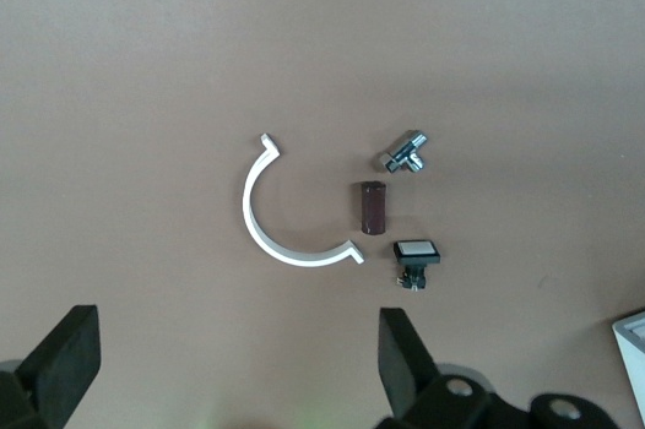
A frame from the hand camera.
the white curved clip camera range: 23.3 inches
TCP lateral offset to the white curved clip: right by 1.8 inches
